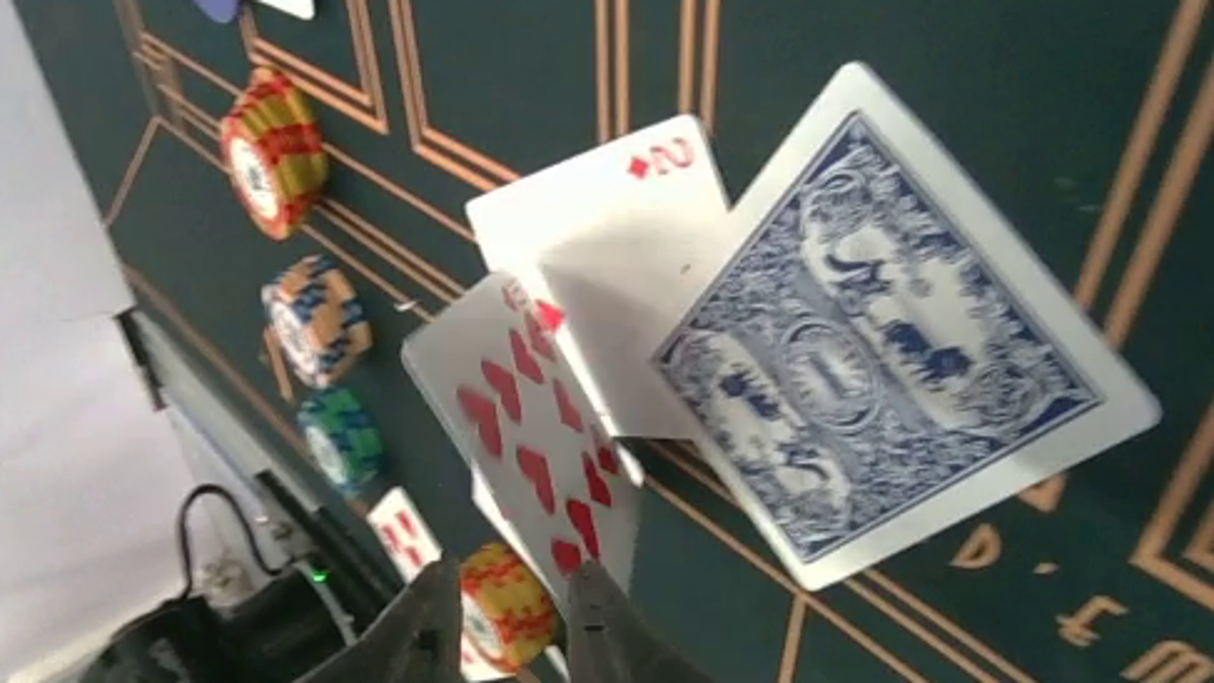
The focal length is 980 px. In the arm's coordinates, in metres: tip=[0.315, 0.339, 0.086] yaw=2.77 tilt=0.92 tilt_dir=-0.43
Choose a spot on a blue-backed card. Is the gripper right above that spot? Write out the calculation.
Blue-backed card: at (883, 367)
Going straight down, the gripper lands at: (801, 405)
Offset right in the image ≈ 0.012 m
Offset up in the image ≈ 0.018 m
Image right, in the arm's axes = (cos(yaw), sin(yaw)) = (cos(2.77), sin(2.77)) = (-0.932, 0.363)
Image up, in the arm's axes = (-sin(yaw), cos(yaw)) = (-0.363, -0.932)
Move = offset right × image right + offset up × image up = 0.012 × (-0.932, 0.363) + 0.018 × (-0.363, -0.932) = (-0.018, -0.012) m
Goal = tip + move = (0.315, 0.339) + (-0.018, -0.012) = (0.297, 0.327) m
Length of the move = √((-0.018)² + (-0.012)²) = 0.022 m
Lined up (within 0.02 m)? 0.022 ≥ 0.02, so no
